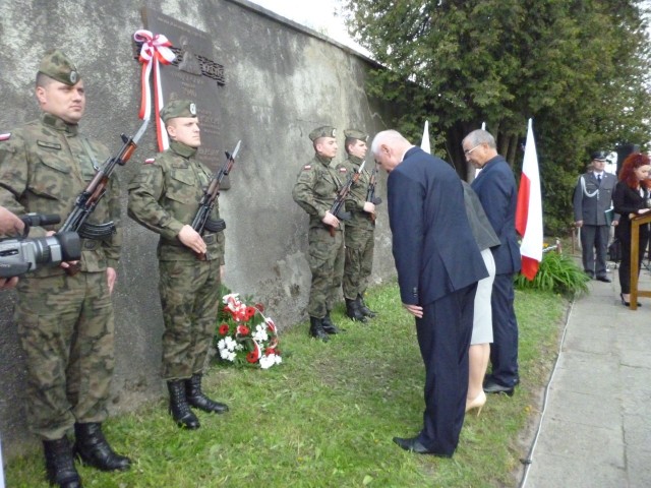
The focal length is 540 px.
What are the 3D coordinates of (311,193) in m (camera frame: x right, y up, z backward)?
(-0.13, 0.46, -4.98)

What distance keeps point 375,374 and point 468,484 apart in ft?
5.16

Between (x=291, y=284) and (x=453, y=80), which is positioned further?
(x=453, y=80)

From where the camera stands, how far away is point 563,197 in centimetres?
1241

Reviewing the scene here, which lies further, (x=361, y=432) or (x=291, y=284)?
(x=291, y=284)

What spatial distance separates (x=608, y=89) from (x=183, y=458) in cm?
1092

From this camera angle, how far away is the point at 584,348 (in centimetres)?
536

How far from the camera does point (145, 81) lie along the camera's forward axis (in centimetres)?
367

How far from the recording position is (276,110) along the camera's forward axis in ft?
17.6

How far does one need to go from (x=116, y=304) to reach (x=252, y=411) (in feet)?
3.67

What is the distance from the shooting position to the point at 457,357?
296 cm

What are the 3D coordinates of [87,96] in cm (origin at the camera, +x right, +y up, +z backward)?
(-146, 91, -334)

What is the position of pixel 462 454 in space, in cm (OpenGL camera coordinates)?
(78, -121, -311)

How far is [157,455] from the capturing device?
2959 millimetres

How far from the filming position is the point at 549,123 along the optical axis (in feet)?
29.3

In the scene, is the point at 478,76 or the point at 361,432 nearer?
the point at 361,432

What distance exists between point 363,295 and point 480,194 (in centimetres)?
293

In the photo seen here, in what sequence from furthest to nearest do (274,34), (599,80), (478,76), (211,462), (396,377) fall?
1. (599,80)
2. (478,76)
3. (274,34)
4. (396,377)
5. (211,462)

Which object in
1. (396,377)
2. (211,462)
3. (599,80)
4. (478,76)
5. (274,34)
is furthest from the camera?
(599,80)

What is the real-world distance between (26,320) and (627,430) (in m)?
3.60

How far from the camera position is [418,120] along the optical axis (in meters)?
7.79

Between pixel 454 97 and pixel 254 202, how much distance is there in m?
3.63

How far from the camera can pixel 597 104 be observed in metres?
9.29
